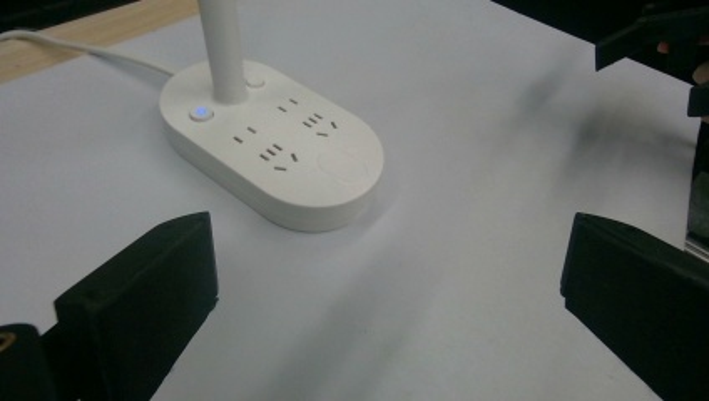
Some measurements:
How much farther into the scene does the small lit blue button at column 199, row 111 lie than the spot at column 408, row 381, in inches? Leave out the unit. 2.2
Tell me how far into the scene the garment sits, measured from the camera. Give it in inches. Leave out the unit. Not in frame.
